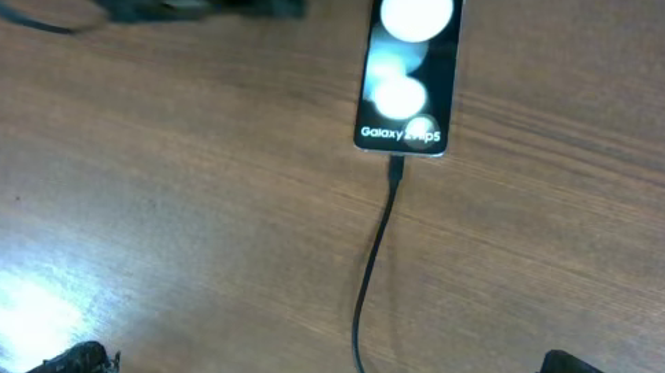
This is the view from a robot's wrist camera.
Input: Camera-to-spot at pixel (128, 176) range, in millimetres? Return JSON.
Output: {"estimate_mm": 389}
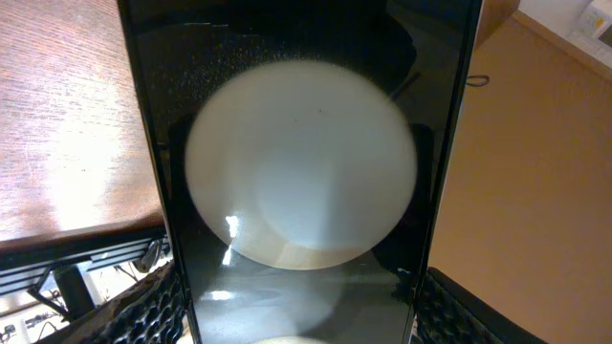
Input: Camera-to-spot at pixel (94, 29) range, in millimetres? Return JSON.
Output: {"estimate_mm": 214}
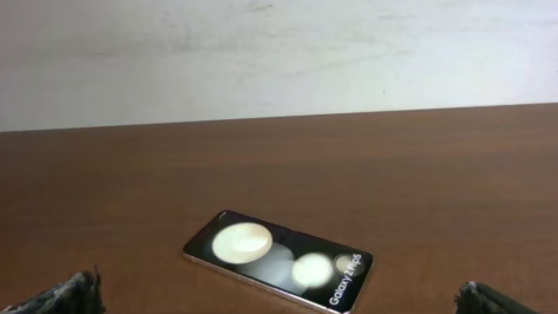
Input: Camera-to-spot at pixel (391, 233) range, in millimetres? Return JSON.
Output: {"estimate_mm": 366}
